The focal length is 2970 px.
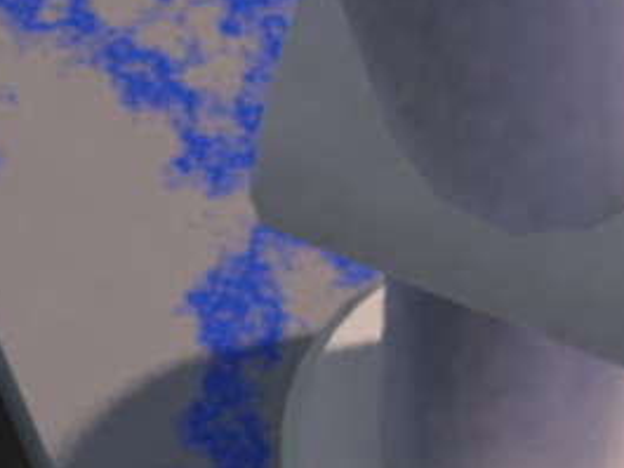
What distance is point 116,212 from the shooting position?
0.697 m

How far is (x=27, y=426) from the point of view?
67.3 centimetres

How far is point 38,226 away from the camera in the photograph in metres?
0.695

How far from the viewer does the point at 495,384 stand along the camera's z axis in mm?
543
